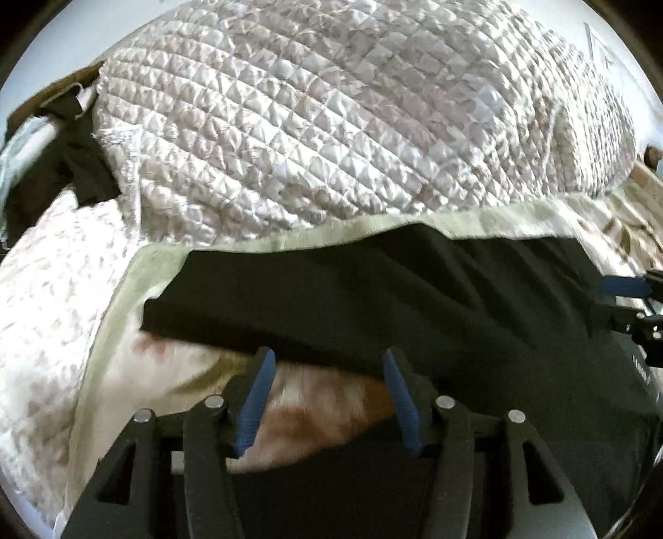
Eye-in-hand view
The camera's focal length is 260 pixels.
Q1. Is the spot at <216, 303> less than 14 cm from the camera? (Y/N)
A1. N

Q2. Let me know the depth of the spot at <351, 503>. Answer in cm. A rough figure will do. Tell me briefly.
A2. Roughly 12 cm from the viewpoint.

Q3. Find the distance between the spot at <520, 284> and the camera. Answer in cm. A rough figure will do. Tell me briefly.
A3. About 23 cm.

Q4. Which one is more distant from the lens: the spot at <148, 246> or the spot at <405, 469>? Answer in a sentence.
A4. My answer is the spot at <148, 246>.

